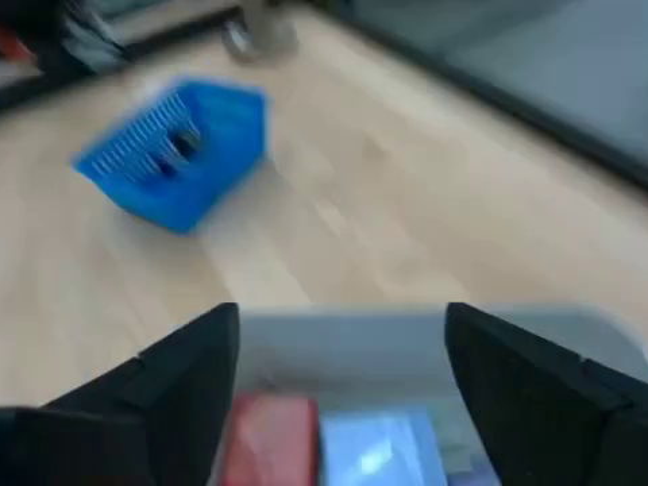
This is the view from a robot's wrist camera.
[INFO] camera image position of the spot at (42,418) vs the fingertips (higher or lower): lower
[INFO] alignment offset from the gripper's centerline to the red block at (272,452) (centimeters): left by 2.3, down by 10.8
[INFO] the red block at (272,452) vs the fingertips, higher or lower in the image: lower
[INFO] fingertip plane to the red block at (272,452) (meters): 0.062
